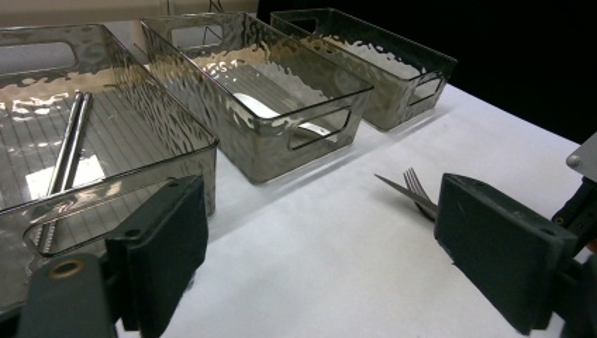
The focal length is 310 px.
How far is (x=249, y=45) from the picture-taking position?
47.8 centimetres

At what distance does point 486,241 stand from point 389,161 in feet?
0.974

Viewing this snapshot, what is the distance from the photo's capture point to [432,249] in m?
0.272

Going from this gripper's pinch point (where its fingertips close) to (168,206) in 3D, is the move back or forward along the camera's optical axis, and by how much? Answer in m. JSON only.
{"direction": "back", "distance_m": 0.038}

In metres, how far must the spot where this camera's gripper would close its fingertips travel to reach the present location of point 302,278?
0.140

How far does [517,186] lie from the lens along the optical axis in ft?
1.213

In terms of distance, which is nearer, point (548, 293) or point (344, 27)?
point (548, 293)

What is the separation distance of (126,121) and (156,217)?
12.27 inches

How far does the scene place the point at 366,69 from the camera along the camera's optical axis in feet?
1.275

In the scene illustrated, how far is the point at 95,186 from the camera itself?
0.169 meters

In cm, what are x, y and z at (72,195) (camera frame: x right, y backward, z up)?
(-12.2, -16.4, -1.4)

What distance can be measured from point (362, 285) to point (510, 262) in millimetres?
180

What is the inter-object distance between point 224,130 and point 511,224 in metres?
0.267

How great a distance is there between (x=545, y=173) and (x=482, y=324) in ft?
0.927

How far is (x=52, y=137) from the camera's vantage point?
29.7 centimetres

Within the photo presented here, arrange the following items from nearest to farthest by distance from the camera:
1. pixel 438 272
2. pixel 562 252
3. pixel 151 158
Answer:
pixel 562 252
pixel 438 272
pixel 151 158

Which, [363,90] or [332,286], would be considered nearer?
[332,286]

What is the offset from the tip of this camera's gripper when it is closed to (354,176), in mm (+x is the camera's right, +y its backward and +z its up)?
(51, -219, -2)

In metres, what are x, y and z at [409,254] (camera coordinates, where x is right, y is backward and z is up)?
(0.098, -0.265, -0.075)

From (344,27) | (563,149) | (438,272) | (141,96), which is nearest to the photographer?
(438,272)

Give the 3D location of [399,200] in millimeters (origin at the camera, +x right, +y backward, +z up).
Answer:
(106, -315, -33)

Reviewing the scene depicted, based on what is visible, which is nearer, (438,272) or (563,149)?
(438,272)

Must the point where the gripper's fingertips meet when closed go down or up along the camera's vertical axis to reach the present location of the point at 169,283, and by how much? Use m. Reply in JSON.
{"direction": "down", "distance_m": 0.021}

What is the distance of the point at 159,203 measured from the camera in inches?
3.02

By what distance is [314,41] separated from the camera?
0.439 metres

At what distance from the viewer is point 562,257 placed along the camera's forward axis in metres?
0.060
